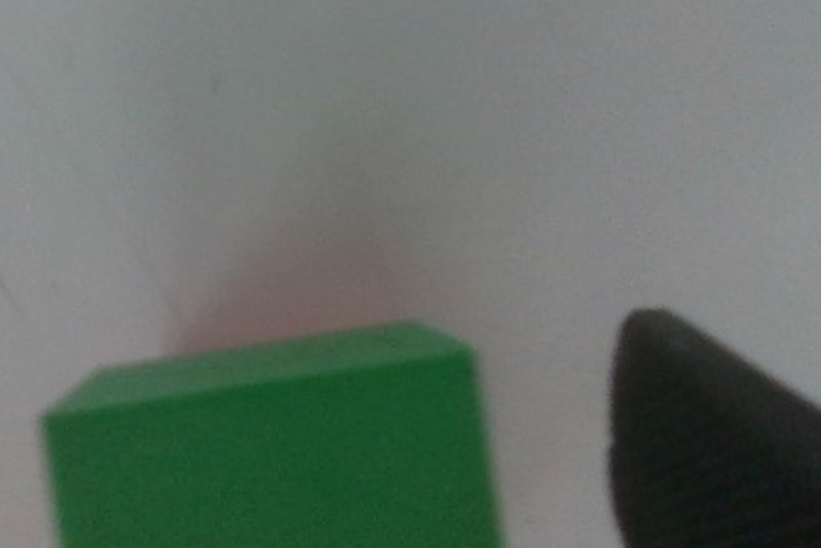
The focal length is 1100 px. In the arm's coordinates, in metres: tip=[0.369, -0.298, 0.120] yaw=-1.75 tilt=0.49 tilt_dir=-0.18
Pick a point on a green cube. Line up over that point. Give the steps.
Green cube: at (267, 466)
Going straight down, the gripper lands at: (293, 393)
Error right in the image ≈ -0.003 m
Error up in the image ≈ -0.008 m
Image right, in the arm's axes = (cos(yaw), sin(yaw)) = (cos(-1.75), sin(-1.75)) = (-0.178, -0.984)
Image up, in the arm's axes = (-sin(yaw), cos(yaw)) = (0.984, -0.178)
Move = error right × image right + error up × image up = -0.003 × (-0.178, -0.984) + (-0.008) × (0.984, -0.178) = (-0.007, 0.004) m
Goal = tip + move = (0.369, -0.298) + (-0.007, 0.004) = (0.362, -0.294) m
Distance to move = √((-0.007)² + 0.004²) = 0.008 m
Lined up to begin with (within 0.02 m)? 0.008 < 0.02, so yes
